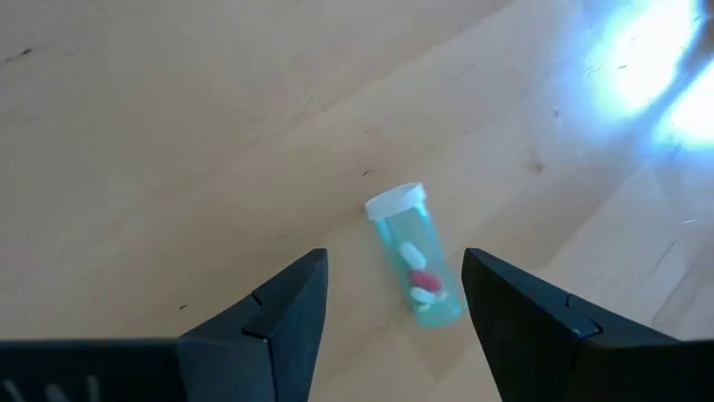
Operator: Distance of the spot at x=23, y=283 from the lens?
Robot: Roughly 119 mm
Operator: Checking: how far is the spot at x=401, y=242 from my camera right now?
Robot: Roughly 166 mm
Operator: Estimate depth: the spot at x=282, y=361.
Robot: Roughly 69 mm
